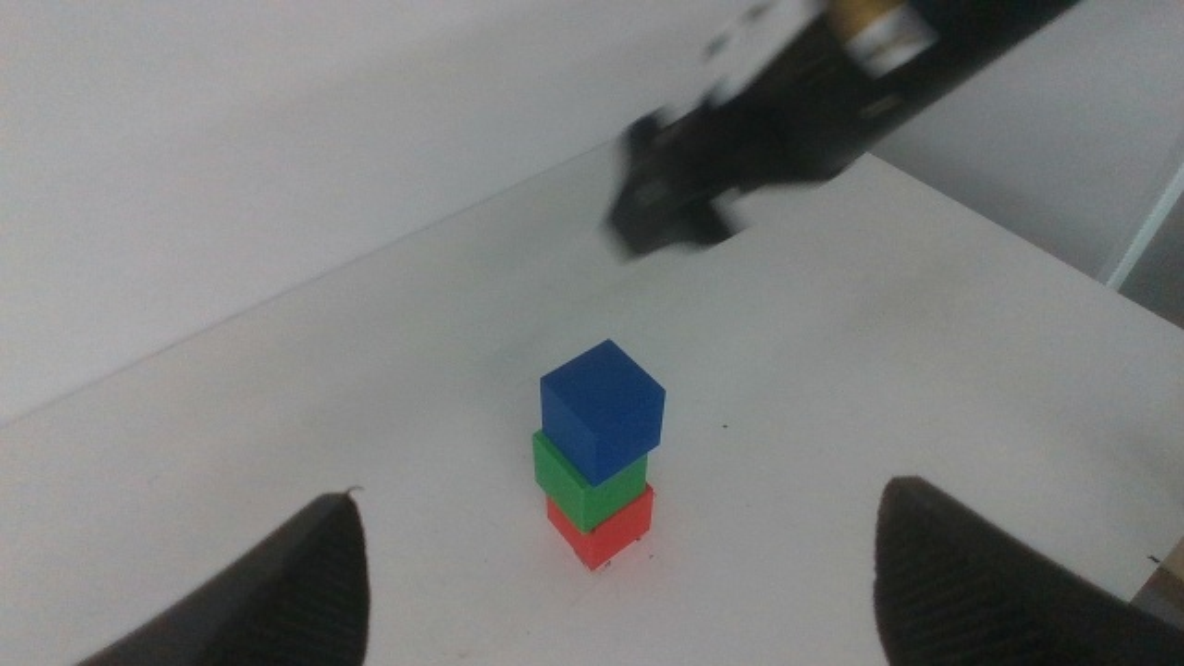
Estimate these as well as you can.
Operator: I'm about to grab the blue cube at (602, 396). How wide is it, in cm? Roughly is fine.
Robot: 7 cm
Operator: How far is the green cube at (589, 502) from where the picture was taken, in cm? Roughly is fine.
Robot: 49 cm
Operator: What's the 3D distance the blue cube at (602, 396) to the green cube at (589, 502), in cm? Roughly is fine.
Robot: 7 cm
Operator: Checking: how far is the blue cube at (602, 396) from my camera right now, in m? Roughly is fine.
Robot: 0.46 m
